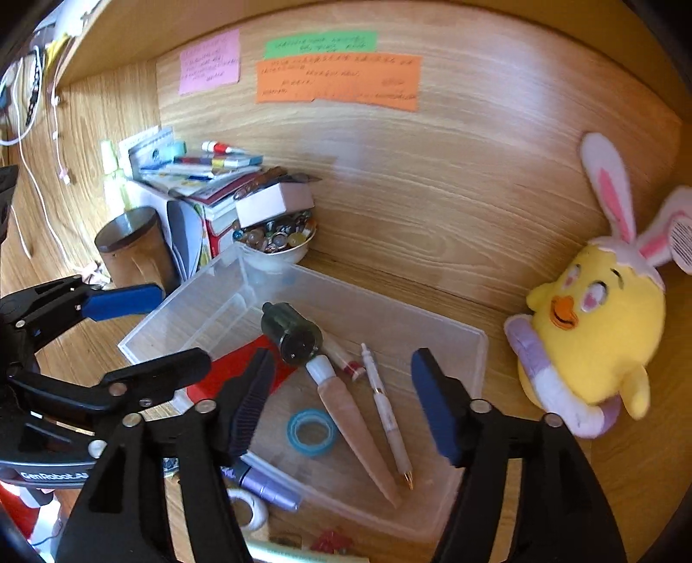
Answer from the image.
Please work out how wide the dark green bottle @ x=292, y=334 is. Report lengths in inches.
1.3 in
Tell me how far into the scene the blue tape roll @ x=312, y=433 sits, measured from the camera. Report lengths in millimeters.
196 mm
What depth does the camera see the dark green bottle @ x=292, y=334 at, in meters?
0.215 m
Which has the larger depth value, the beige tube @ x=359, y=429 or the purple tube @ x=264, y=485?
the beige tube
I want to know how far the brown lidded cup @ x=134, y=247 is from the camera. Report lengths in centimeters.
22.5 cm
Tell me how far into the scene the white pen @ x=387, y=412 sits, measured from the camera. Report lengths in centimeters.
20.4 cm
